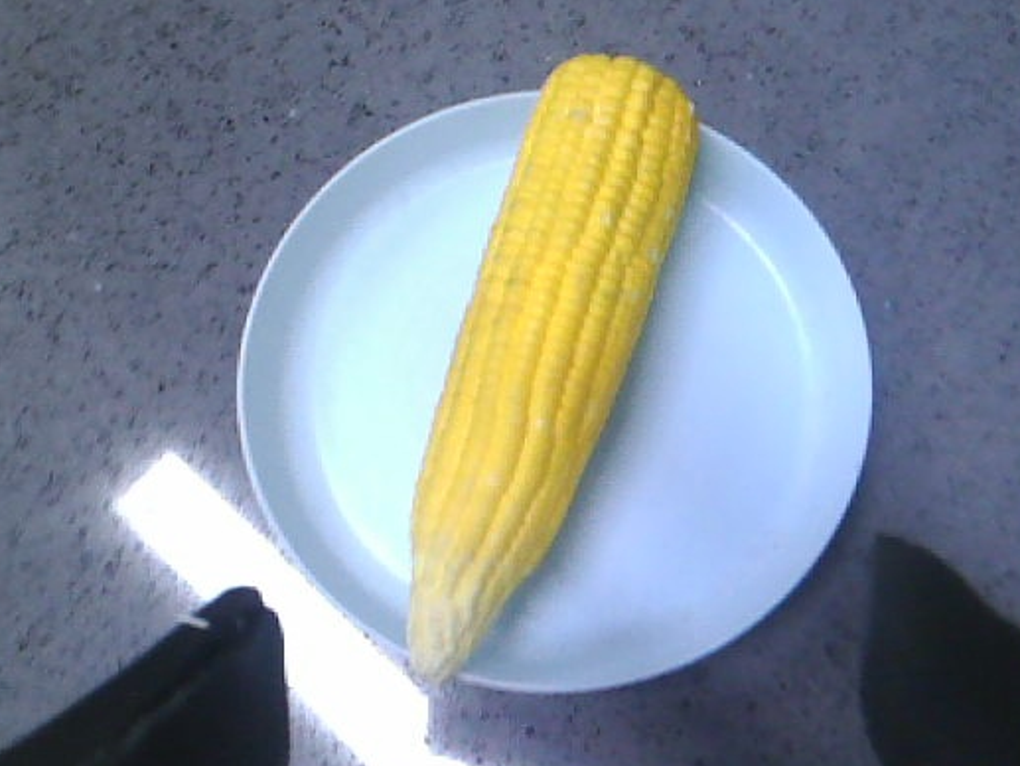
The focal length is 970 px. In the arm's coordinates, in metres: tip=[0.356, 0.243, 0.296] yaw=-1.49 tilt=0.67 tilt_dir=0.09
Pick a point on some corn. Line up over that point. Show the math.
Corn: at (600, 178)
Spot straight below the gripper: (588, 679)
Offset right in the image ≈ 0.006 m
Offset up in the image ≈ 0.130 m
Image right, in the arm's axes = (cos(yaw), sin(yaw)) = (cos(-1.49), sin(-1.49)) = (0.081, -0.997)
Image up, in the arm's axes = (-sin(yaw), cos(yaw)) = (0.997, 0.081)
Move = offset right · image right + offset up · image up = 0.006 · (0.081, -0.997) + 0.130 · (0.997, 0.081) = (0.130, 0.005) m
New position = tip + move = (0.356, 0.243) + (0.130, 0.005) = (0.486, 0.248) m
Distance to move = √(0.130² + 0.005²) = 0.130 m
Lined up already (within 0.02 m)? 0.130 ≥ 0.02, so no
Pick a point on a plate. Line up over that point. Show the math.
Plate: at (723, 470)
Spot straight below the gripper: (588, 679)
Offset right in the image ≈ 0.042 m
Offset up in the image ≈ 0.060 m
Image right, in the arm's axes = (cos(yaw), sin(yaw)) = (cos(-1.49), sin(-1.49)) = (0.081, -0.997)
Image up, in the arm's axes = (-sin(yaw), cos(yaw)) = (0.997, 0.081)
Move = offset right · image right + offset up · image up = 0.042 · (0.081, -0.997) + 0.060 · (0.997, 0.081) = (0.063, -0.037) m
New position = tip + move = (0.356, 0.243) + (0.063, -0.037) = (0.419, 0.206) m
Distance to move = √(0.063² + (-0.037)²) = 0.073 m
Lined up already (within 0.02 m)? 0.073 ≥ 0.02, so no
